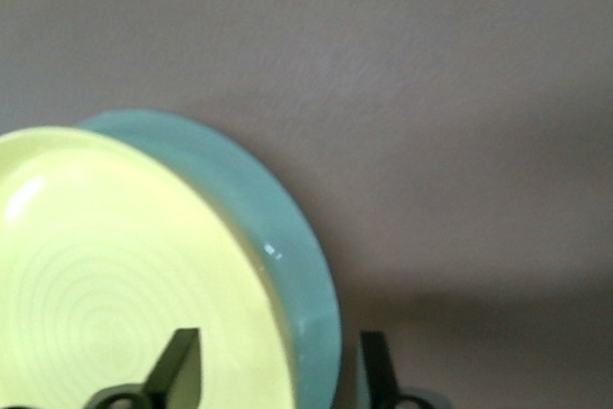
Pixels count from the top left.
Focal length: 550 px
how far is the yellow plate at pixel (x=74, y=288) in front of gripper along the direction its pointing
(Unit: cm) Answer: Approx. 8.1 centimetres.
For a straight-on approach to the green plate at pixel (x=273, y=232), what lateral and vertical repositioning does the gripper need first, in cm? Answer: 0.6 centimetres left; 2.6 centimetres up.
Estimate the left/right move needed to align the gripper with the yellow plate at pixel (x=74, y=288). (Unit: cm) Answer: 9.7 centimetres left.
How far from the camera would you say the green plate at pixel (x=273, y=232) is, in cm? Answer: Approx. 21.6 centimetres.
